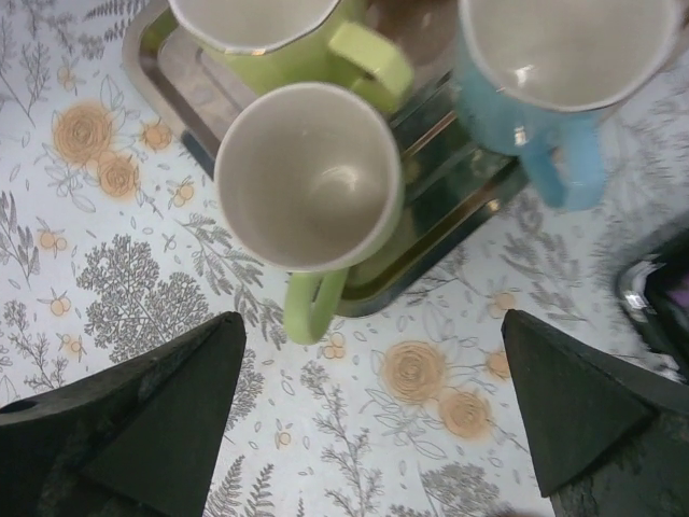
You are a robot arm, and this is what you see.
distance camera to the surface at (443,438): 11.1 inches
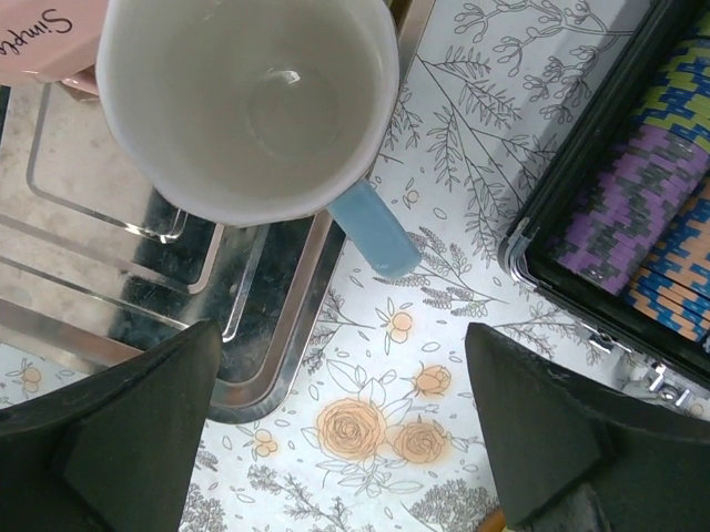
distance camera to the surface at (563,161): 8.4 inches
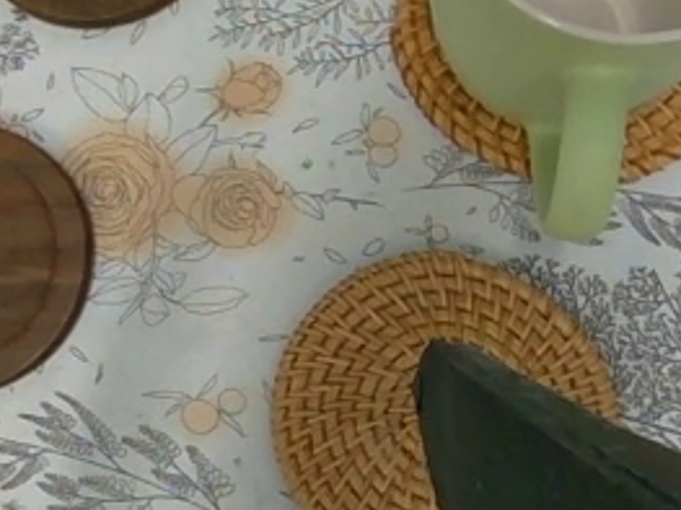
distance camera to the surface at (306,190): 14.2 inches
